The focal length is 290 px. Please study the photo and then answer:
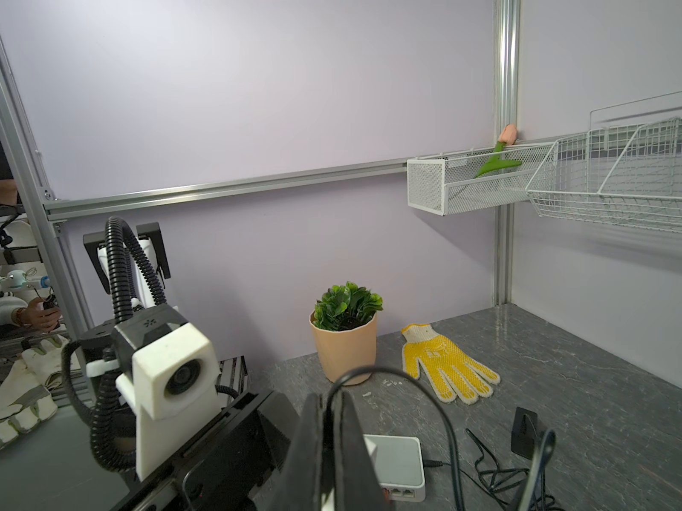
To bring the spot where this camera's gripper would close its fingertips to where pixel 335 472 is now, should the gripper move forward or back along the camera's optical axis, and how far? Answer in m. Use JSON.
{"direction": "back", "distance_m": 0.031}

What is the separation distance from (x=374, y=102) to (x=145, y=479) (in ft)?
2.199

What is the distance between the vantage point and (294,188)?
2.086 ft

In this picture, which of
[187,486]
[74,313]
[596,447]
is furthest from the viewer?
[74,313]

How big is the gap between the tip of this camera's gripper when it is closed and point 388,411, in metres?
0.469

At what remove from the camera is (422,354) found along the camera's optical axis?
63.2cm

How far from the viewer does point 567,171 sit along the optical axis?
617 mm

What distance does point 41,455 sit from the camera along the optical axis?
0.483 metres

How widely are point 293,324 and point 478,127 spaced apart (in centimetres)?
64.4

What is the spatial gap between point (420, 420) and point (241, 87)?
0.660m

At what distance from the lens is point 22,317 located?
905 millimetres

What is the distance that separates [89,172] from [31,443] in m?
0.485

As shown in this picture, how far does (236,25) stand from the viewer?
0.527 meters

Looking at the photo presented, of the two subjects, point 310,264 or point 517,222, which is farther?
point 517,222

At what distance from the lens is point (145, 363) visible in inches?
5.10

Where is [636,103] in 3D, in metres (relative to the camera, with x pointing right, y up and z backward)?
(0.485, 0.236, -0.493)

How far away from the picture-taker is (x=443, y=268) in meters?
0.794

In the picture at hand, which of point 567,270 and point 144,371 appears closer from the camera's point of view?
point 144,371

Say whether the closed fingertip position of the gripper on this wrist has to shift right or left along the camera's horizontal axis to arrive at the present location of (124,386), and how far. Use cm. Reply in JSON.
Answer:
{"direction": "left", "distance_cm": 11.1}

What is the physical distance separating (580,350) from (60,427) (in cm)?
103.7

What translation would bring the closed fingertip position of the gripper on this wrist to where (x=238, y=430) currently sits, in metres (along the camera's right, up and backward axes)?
(-0.059, -0.056, -0.086)

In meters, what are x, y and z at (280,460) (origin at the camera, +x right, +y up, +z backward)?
(-0.041, -0.130, -0.196)

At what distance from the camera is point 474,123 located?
0.711 metres

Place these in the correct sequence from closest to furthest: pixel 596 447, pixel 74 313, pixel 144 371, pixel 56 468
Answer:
pixel 144 371 → pixel 596 447 → pixel 56 468 → pixel 74 313

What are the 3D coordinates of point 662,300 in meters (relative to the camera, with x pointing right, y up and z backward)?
(0.549, -0.071, -0.527)

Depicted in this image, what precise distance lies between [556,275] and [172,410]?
809 millimetres

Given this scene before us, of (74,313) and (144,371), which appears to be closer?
(144,371)
